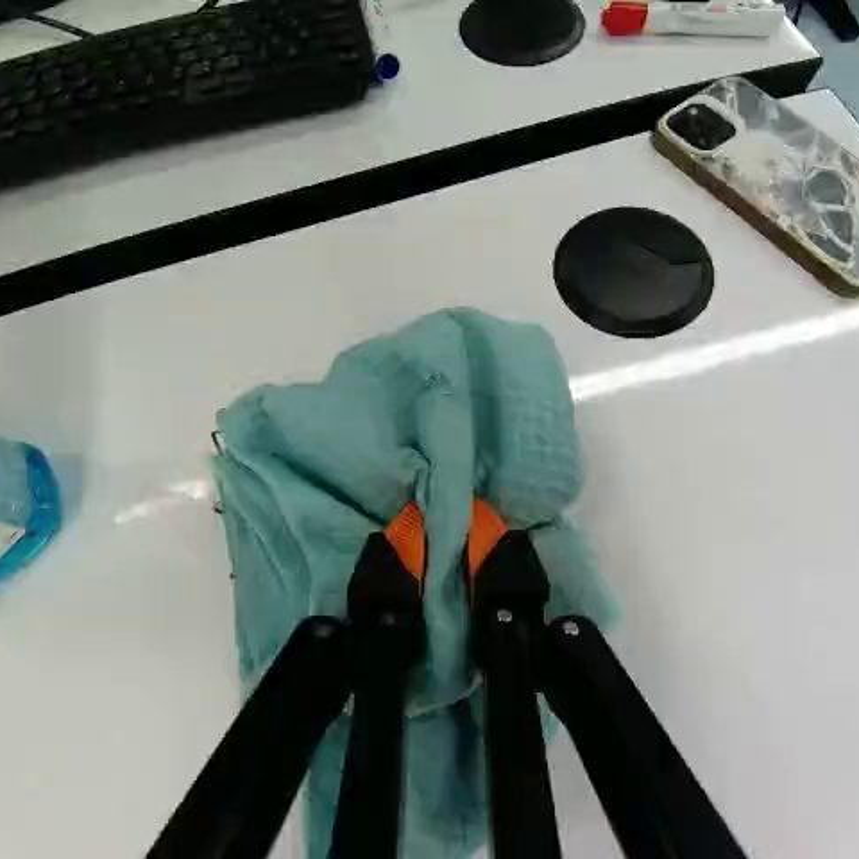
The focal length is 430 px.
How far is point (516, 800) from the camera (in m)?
0.083
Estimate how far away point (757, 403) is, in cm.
22.3
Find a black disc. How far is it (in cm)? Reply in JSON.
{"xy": [634, 272], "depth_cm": 24.7}
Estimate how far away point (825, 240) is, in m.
0.237
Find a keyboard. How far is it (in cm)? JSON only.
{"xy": [122, 99], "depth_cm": 27.0}
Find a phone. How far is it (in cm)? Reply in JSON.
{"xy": [799, 185], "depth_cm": 24.9}
